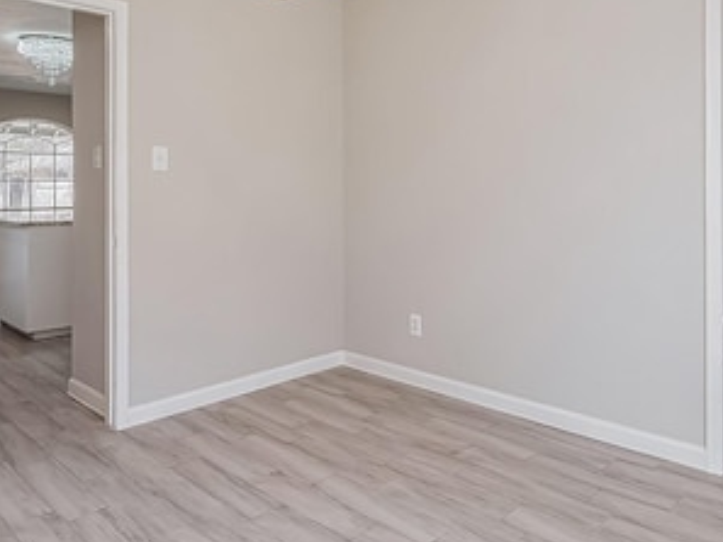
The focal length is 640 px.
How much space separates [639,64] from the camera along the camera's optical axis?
2773 millimetres

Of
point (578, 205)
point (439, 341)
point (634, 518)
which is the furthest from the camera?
point (439, 341)

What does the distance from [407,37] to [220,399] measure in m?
2.42

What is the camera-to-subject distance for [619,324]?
3028mm

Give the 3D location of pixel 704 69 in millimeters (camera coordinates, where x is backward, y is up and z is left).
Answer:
(-2567, 867, -1466)

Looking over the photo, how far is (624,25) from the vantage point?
2797mm

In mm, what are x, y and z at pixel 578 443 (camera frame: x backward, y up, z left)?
(-3153, -797, -1040)

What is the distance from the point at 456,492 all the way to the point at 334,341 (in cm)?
186

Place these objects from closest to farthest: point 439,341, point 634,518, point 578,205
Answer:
point 634,518 < point 578,205 < point 439,341

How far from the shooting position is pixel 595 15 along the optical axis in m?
2.89

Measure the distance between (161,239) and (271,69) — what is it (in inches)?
48.6

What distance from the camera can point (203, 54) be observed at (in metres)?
3.50

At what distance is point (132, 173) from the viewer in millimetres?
3306

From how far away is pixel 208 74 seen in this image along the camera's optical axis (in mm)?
3538

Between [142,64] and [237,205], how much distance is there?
3.12 feet

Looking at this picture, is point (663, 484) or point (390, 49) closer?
point (663, 484)

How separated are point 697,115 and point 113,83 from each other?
9.12ft

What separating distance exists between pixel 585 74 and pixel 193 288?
2372 millimetres

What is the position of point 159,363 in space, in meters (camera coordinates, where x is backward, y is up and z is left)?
(-3.55, -0.46, 1.07)

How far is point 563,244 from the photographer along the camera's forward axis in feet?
10.5

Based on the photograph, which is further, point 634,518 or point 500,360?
point 500,360

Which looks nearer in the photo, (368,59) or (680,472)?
(680,472)

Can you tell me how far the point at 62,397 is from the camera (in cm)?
393
